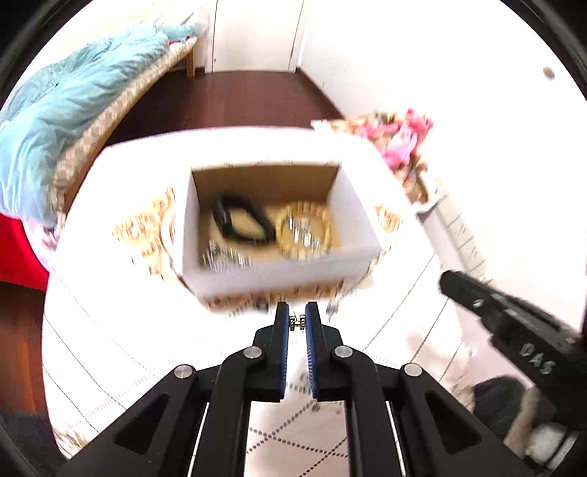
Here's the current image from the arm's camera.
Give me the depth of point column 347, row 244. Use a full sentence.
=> Looking through the camera, point column 347, row 244 is about 26.5 cm away.
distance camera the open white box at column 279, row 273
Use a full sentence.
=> In camera coordinates, the open white box at column 279, row 273 has a depth of 19.0 cm.
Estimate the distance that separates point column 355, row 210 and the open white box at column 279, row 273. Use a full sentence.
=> Measured in 3D, the distance from point column 355, row 210 to the open white box at column 279, row 273 is 11.4 cm.
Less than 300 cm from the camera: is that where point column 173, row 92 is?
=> Yes.
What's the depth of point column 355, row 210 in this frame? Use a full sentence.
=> The picture puts point column 355, row 210 at a depth of 24.1 cm.
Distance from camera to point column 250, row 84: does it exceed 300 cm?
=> No.
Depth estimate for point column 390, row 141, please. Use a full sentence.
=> In camera coordinates, point column 390, row 141 has a depth of 75.9 cm.
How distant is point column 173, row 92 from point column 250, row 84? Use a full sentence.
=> In the real scene, point column 250, row 84 and point column 173, row 92 are separated by 66.3 cm, point to point.
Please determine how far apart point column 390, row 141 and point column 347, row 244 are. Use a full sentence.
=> The vector from point column 390, row 141 to point column 347, row 244 has a length of 71.8 cm.
